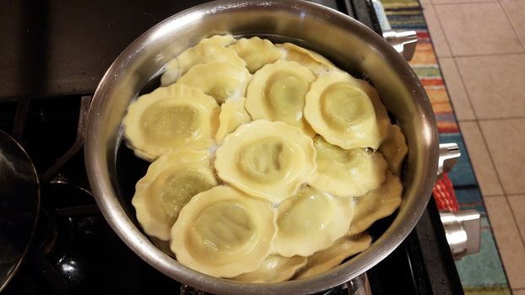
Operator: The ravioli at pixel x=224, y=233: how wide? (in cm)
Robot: about 6.6 cm
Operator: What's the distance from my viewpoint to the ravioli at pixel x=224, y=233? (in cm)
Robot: about 45.3 cm
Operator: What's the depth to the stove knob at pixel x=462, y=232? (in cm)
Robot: about 49.9 cm
